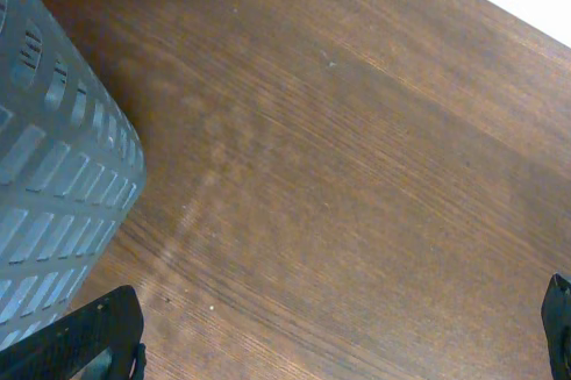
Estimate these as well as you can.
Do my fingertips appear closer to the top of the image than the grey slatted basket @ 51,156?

No.

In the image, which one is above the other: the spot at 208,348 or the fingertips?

The fingertips appear above the spot at 208,348 in the image.

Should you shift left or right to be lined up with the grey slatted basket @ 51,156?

Left, judging by the image.

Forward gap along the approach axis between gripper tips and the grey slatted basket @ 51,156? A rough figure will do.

Close to 9 centimeters.

